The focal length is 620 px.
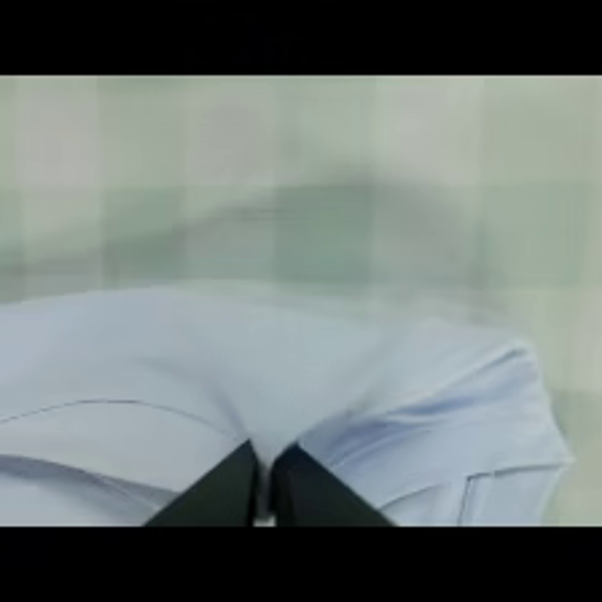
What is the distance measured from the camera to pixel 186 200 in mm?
270

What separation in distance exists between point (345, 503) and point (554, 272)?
147 millimetres

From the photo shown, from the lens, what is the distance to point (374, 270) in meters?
0.255

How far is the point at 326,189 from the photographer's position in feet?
0.838

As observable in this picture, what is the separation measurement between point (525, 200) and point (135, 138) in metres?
0.164

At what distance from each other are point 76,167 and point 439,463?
20.4 centimetres

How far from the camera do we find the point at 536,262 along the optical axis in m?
0.238

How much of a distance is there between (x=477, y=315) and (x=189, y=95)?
5.98 inches

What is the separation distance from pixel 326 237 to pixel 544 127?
0.091 meters

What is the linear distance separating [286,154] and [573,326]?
0.437 feet

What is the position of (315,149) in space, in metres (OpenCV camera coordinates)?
(0.023, -0.077, 0.255)

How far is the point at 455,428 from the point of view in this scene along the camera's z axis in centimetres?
24.8

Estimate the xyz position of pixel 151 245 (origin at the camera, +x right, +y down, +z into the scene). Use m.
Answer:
(-0.049, -0.040, 0.276)

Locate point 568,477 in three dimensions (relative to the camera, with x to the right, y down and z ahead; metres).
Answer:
(0.123, 0.057, 0.247)

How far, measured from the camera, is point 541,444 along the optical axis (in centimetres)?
24.5

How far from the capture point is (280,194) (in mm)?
260

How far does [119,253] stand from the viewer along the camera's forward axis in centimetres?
28.0

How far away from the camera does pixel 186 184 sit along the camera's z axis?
269 millimetres
